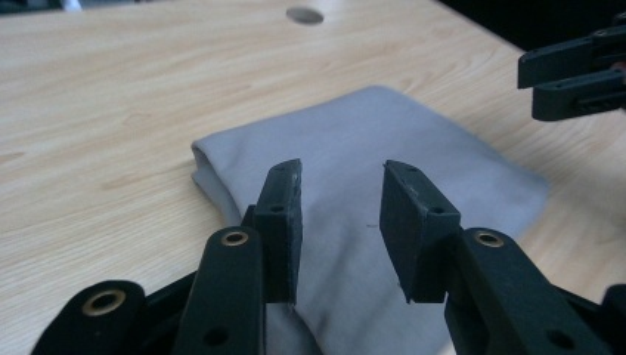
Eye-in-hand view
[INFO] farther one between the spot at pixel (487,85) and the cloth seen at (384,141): the spot at pixel (487,85)
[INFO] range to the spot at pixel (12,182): 20.3 cm
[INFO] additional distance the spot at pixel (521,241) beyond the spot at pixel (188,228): 3.4 cm
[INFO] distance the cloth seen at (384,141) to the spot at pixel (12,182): 25.8 cm
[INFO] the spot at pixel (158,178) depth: 22.1 cm
